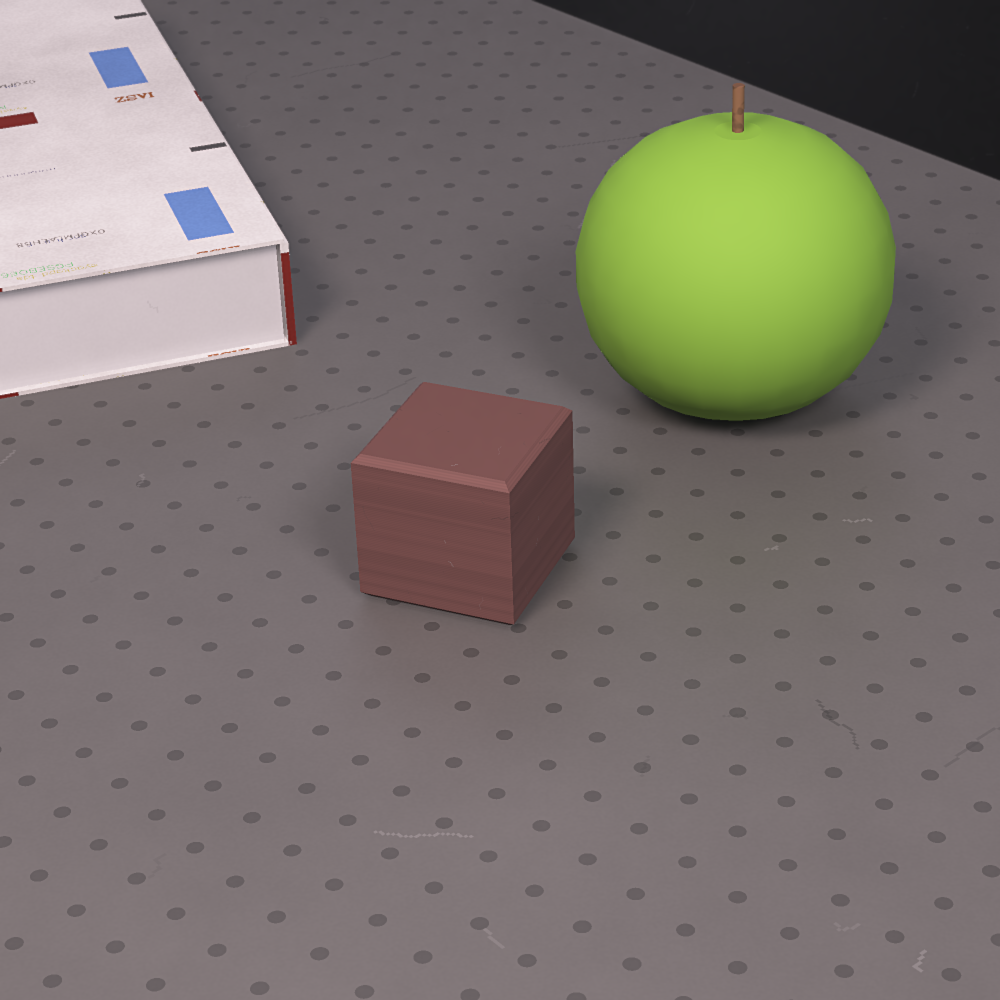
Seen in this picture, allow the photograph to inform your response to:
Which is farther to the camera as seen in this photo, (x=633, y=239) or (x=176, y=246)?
(x=176, y=246)

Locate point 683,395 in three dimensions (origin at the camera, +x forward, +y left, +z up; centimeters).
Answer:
(51.6, -3.9, 2.2)

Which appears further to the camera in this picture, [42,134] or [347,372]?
[42,134]

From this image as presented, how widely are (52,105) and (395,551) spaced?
21.5 centimetres

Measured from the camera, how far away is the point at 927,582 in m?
0.48

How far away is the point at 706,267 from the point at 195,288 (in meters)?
0.13

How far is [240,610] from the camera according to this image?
0.48m

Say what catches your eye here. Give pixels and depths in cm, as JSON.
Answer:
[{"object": "block", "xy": [464, 501], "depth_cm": 46.0}]

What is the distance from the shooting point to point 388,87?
70.4 centimetres

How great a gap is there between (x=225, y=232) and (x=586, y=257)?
0.09m

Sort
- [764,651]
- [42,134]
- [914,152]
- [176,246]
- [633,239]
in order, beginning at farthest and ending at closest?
1. [914,152]
2. [42,134]
3. [176,246]
4. [633,239]
5. [764,651]

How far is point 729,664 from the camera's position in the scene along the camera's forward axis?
0.46m

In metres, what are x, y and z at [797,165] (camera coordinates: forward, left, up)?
(0.504, -0.061, 0.069)

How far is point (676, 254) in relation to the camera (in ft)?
1.64

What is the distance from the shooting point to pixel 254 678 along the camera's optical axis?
0.46 metres

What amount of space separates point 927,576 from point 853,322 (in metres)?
0.06

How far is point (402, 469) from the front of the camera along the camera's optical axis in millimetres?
462

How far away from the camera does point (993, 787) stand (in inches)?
16.79
